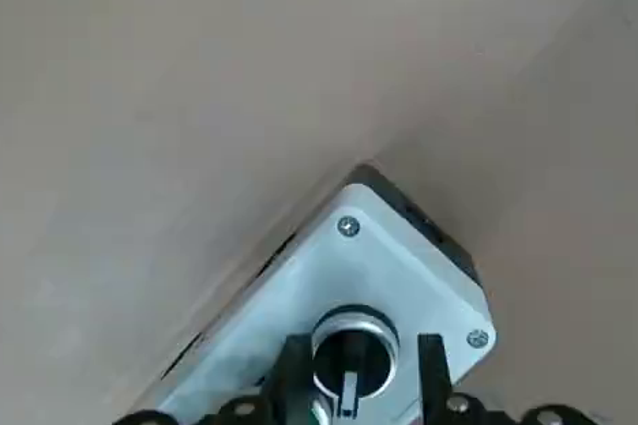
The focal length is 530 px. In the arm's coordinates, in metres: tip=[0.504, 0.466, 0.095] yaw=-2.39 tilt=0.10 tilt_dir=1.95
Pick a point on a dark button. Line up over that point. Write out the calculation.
Dark button: pixel (352, 346)
Where the gripper would land: (370, 343)
Offset right in the picture ≈ -0.005 m
Offset up in the picture ≈ -0.001 m
Picture right, in the arm's axes = (cos(yaw), sin(yaw)) = (cos(-2.39), sin(-2.39)) = (-0.731, -0.683)
Picture up, in the arm's axes = (-sin(yaw), cos(yaw)) = (0.683, -0.731)
Move = offset right * picture right + offset up * picture up = -0.005 * (-0.731, -0.683) + (-0.001) * (0.683, -0.731) = (0.003, 0.004) m
Goal = tip + move = (0.504, 0.466) + (0.003, 0.004) = (0.507, 0.470) m
Length of the move = sqrt(0.003^2 + 0.004^2) = 0.005 m
Already lined up (within 0.02 m)? 0.005 < 0.02, so yes
